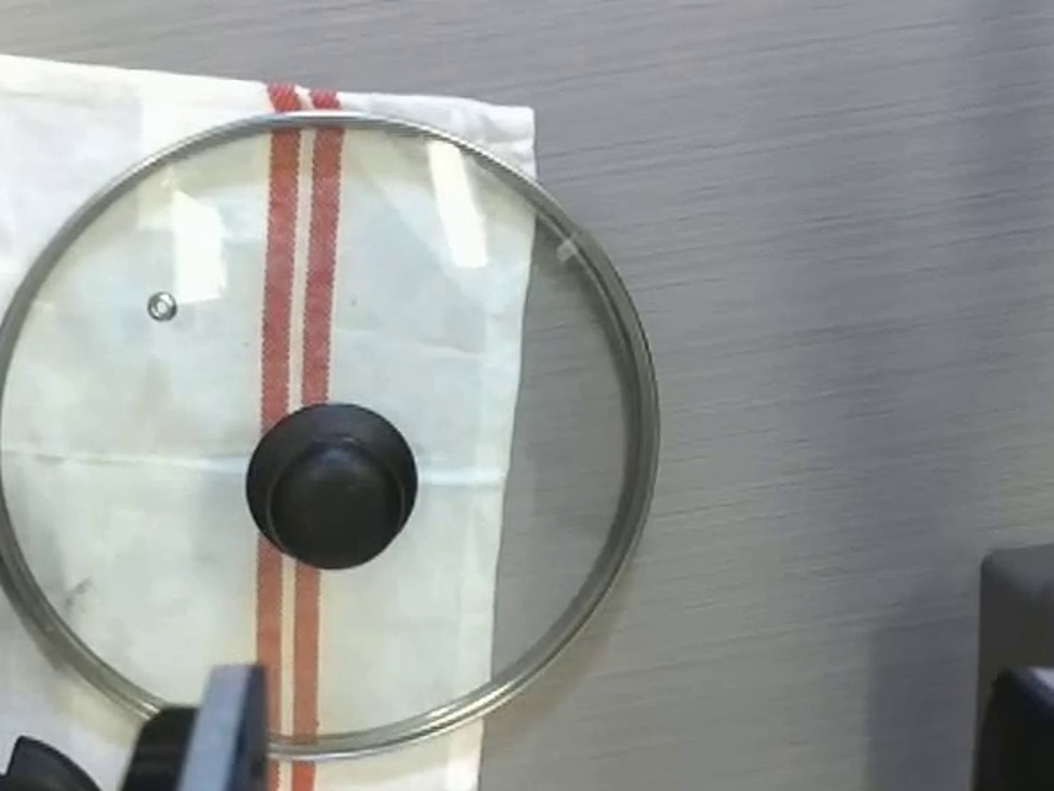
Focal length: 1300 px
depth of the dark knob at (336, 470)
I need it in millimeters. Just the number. 428
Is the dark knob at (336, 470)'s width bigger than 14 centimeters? No
